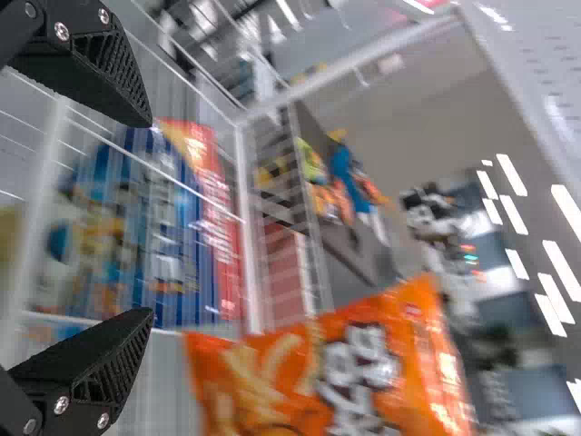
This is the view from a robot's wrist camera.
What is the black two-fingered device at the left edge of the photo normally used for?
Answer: It is used for gripping and picking up objects.
Is distance camera to the orange bag near (336, 363) smaller than 0.62 m?
Answer: Yep.
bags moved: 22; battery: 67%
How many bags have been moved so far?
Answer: 22 bags
Need depth of the spot at pixel (159, 277) from the camera. [metres] Tell me briefly.
Answer: Around 0.39 m.
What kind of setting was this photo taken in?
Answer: Indoors, beside white wire racks
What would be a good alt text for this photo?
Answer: A tilted, blurry view from a robot gripper shows a bright orange snack bag near white wire racks.
